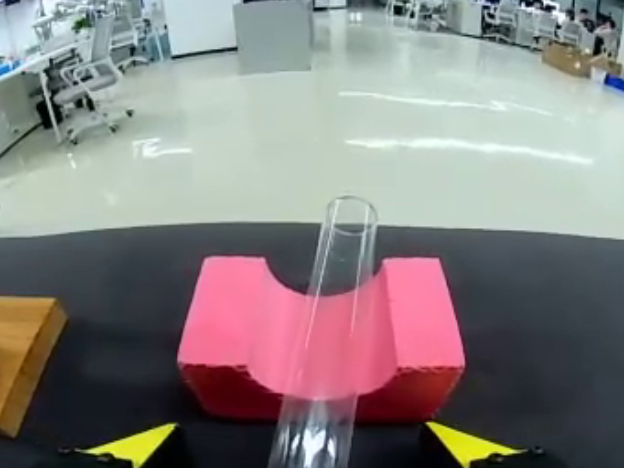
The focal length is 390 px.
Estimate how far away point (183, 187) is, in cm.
178.5
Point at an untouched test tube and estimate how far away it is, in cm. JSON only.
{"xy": [330, 342], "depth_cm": 11.8}
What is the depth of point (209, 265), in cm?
12.5
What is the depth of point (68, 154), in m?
2.255
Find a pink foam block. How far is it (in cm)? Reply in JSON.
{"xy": [246, 319], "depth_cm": 11.3}
